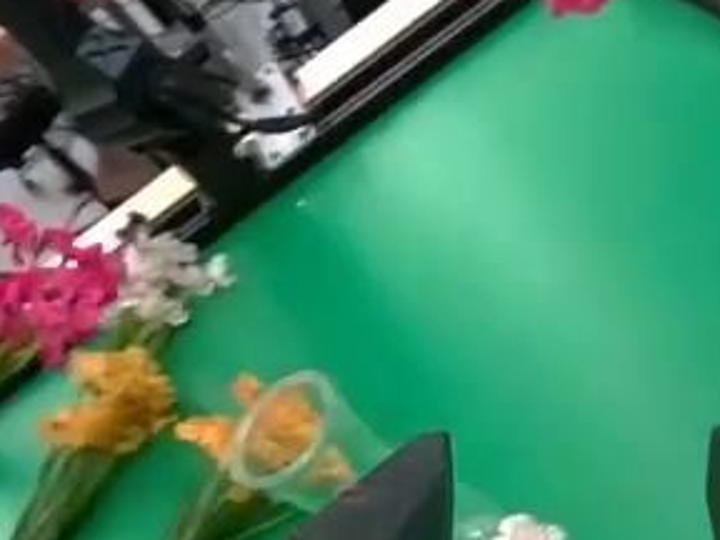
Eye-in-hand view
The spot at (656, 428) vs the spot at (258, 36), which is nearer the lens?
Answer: spot at (656, 428)
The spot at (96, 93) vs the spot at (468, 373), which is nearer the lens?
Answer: spot at (468, 373)
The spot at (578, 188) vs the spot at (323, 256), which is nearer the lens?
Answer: spot at (578, 188)
